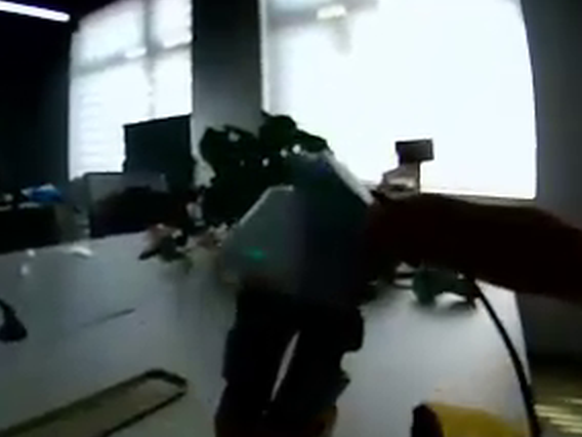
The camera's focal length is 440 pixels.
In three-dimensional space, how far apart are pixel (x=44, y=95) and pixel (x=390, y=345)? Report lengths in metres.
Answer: 4.86 metres.
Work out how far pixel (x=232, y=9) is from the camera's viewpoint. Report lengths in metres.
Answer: 2.87 metres.
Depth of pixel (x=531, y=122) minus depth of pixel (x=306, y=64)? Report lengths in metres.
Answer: -0.64 metres.
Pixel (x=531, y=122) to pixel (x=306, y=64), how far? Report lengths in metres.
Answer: 1.49 metres.
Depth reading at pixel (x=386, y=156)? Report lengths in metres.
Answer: 2.54 metres.
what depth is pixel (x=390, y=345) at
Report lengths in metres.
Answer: 0.55 metres.
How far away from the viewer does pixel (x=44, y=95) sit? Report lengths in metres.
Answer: 4.12 metres.
